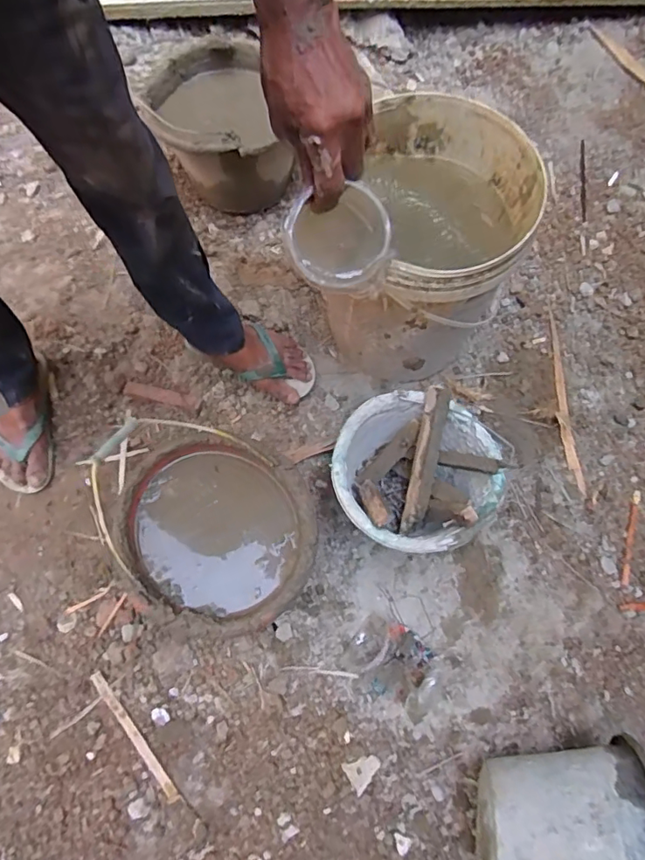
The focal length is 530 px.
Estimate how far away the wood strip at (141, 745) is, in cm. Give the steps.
Edge pixels: (92, 674), (176, 801)
Real size ~ 24.6 cm
Size in the image = sqrt((176 - 92)**2 + (801 - 674)**2) = 152 px
Depth = focal length * real size / size in the image = 530 * 24.6 / 152 = 85.8 cm
